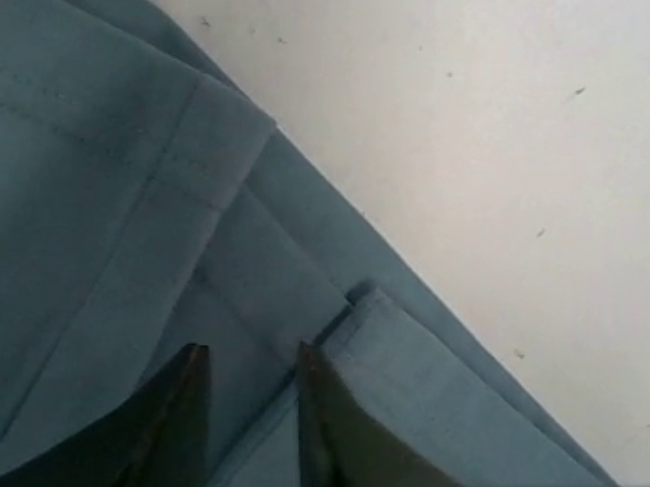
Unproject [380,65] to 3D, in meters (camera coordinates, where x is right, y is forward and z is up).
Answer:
(0.013, 0.183, 0.043)

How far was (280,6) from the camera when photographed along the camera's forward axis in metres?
0.17

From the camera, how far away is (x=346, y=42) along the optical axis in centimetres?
17.8

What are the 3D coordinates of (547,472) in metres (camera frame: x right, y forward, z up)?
(0.070, 0.233, -0.073)

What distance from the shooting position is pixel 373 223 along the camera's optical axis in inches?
7.55

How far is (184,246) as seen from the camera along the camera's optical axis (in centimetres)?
16.3

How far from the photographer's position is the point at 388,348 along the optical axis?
0.20 meters

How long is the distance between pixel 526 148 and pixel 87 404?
0.13m

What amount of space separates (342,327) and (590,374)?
0.303 feet

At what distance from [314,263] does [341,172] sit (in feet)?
0.08

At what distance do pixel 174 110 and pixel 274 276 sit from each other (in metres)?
0.05

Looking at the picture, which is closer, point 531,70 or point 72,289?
point 72,289

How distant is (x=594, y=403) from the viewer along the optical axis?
23.8 cm

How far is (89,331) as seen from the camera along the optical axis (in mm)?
158

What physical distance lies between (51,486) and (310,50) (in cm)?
12.5

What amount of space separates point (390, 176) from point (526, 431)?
9.4 cm

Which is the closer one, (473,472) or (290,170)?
(290,170)

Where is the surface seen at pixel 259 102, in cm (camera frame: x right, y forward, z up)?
(-1.5, 17.3, 3.3)

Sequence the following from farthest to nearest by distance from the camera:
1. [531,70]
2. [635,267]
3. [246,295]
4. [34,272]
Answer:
[635,267] > [531,70] > [246,295] > [34,272]

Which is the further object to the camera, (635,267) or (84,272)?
(635,267)

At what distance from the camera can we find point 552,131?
0.681ft

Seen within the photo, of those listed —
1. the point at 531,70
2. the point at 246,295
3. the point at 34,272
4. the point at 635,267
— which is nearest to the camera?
the point at 34,272

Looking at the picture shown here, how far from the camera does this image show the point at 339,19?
0.18 m
